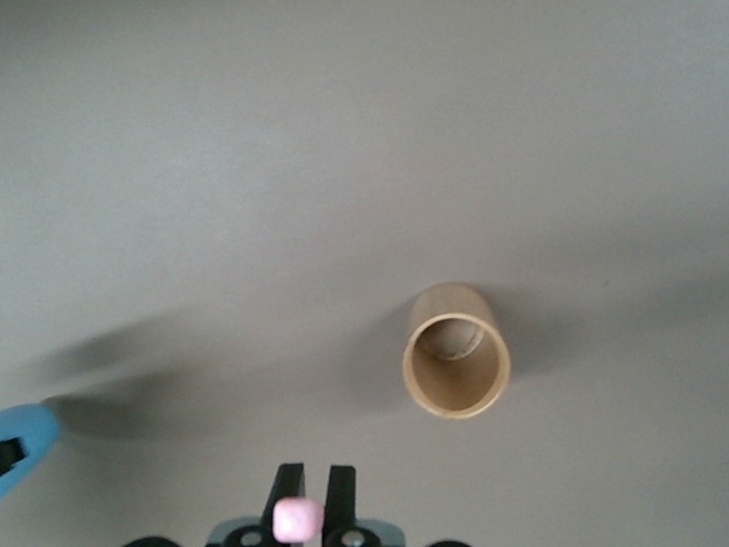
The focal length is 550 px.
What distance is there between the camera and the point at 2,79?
54.1 centimetres

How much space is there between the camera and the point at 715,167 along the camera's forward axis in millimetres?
486

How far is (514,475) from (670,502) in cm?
15.8

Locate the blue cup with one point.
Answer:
(27, 427)

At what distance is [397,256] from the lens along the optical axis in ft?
1.746

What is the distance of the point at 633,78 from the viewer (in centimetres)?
47.9

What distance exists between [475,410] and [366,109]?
284mm

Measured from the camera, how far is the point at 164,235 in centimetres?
55.4

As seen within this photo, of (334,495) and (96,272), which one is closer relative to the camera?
(334,495)

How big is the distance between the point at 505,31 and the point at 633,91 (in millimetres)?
122

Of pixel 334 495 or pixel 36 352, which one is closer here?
pixel 334 495

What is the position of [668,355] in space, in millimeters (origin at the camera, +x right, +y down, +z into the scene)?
(291, 79, 521)

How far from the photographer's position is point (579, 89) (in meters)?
0.485

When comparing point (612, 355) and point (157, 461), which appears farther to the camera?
point (157, 461)

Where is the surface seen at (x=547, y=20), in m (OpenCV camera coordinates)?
(0.156, -0.216, 0.478)

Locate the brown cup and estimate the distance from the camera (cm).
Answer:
[454, 351], 54.1 cm

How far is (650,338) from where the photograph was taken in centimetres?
52.0

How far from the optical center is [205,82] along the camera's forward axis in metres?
0.520

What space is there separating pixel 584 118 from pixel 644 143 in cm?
5.8
